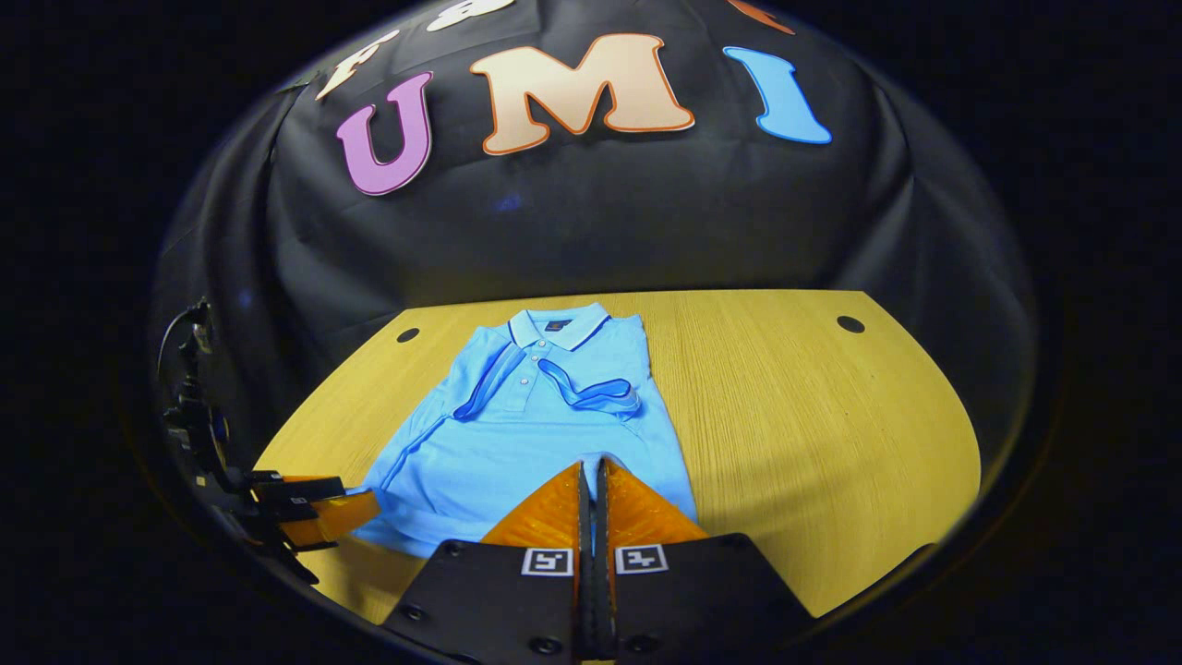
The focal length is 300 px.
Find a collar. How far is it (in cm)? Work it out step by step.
Pixel: (588, 317)
Edge pixels: (511, 333), (601, 325)
Size in the image = sqrt((601 - 511)**2 + (333 - 325)**2) = 90 px
Physical size ~ 14.9 cm
Depth = focal length * physical size / size in the image = 300 * 14.9 / 90 = 49.7 cm
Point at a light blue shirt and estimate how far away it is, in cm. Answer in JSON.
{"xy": [543, 403], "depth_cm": 33.0}
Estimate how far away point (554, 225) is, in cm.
47.7
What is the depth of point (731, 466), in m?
0.222
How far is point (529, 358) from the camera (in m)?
0.408
